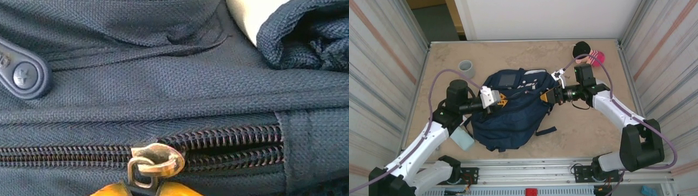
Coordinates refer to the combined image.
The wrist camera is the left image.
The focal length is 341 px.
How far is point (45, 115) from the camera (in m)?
0.11
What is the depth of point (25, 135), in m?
0.11
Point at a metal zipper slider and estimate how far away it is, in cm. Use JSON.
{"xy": [157, 160], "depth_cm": 9.6}
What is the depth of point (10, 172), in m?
0.12
